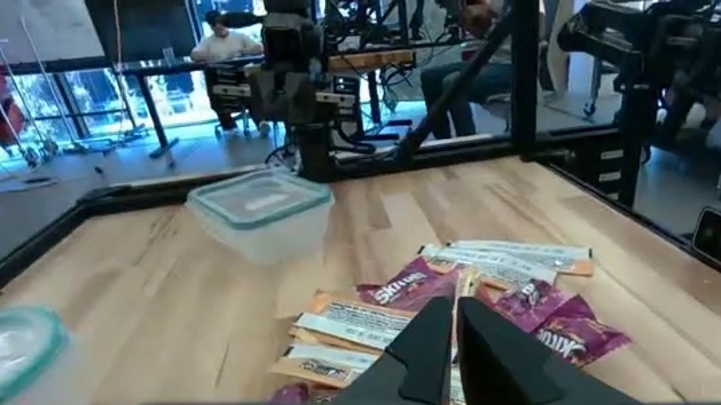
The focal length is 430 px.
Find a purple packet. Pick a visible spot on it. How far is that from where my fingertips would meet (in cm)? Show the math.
Where the fingertips would meet: pixel (458, 321), depth ≈ 11.0 cm
Purple packet: pixel (529, 302), depth ≈ 34.2 cm
Ahead = object depth - fingertip depth = 34.2 - 11.0 = 23.2 cm
Right of the fingertips ≈ 7.7 cm
Down from the fingertips ≈ 2.6 cm
Total distance = sqrt(ahead^2 + right^2 + down^2) = sqrt(23.2^2 + 7.7^2 + 2.6^2) = 24.6 cm
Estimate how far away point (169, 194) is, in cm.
74.1
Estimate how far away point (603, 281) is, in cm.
41.4
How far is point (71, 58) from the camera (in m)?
3.75
